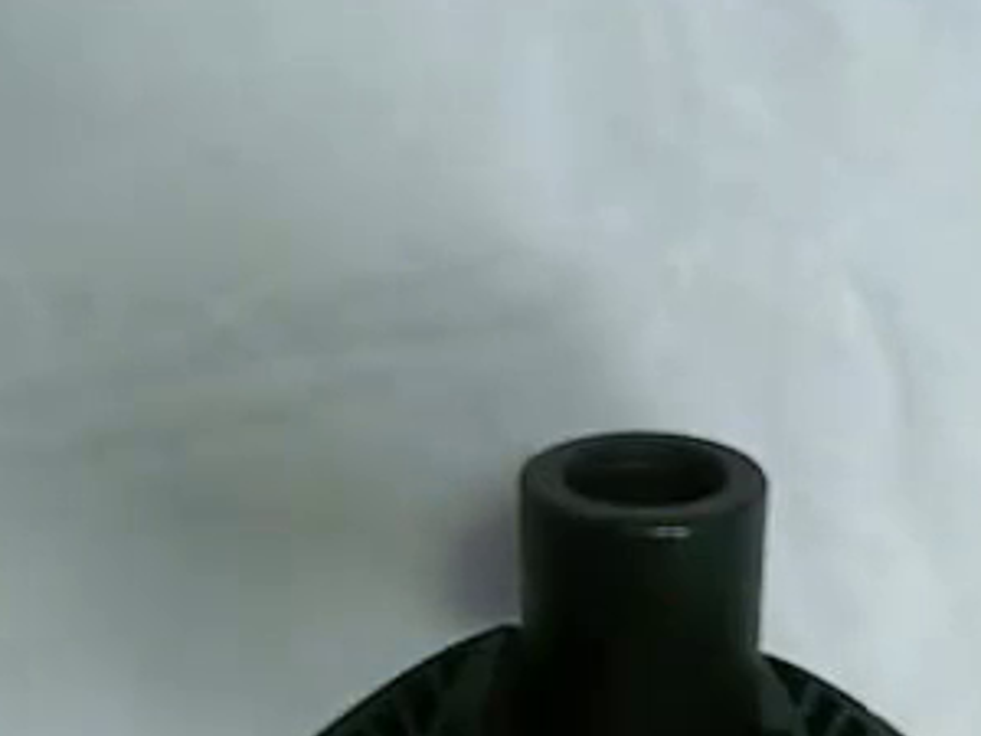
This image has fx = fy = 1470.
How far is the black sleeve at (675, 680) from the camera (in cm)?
12.4
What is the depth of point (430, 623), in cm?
14.1
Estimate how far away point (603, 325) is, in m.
0.127
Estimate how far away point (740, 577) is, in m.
0.117
